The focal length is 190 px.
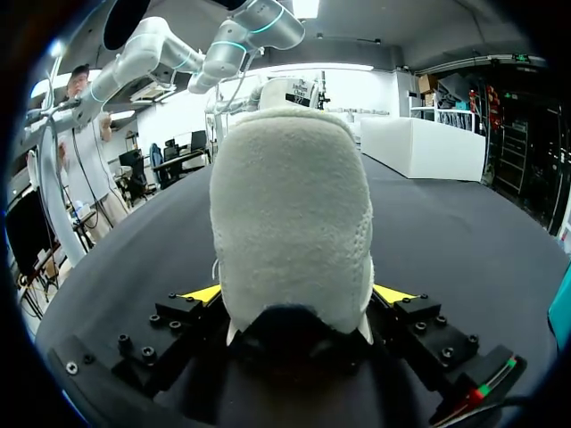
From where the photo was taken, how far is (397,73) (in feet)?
10.678

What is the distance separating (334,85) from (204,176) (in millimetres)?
4424

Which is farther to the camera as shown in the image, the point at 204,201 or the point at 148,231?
the point at 204,201

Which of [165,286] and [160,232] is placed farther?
[160,232]

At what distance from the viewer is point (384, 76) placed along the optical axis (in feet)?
11.123

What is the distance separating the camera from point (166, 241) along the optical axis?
0.701ft

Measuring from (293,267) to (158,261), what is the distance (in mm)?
207

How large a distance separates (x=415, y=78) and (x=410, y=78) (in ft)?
0.450

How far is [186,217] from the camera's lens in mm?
277

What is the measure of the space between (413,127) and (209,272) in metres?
0.438

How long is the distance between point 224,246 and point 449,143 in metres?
0.499

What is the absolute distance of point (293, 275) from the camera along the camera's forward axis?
0.186 ft

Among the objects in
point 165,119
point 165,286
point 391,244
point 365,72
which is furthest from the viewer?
point 165,119

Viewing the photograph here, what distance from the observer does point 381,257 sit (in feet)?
0.537

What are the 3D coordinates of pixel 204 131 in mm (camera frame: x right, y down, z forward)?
(-1185, -1107, 1960)

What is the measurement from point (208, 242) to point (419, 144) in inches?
17.24

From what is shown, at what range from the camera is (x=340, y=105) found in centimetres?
358.8

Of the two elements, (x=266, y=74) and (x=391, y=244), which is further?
(x=266, y=74)

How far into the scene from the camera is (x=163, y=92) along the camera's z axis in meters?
3.210

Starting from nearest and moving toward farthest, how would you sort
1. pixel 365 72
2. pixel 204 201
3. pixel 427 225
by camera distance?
pixel 427 225
pixel 204 201
pixel 365 72

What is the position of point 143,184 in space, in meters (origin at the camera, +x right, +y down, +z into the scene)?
(-3.490, -0.790, 3.073)

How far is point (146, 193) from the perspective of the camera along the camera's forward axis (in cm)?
340.4

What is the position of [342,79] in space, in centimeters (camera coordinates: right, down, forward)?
(104.2, -336.7, 351.6)
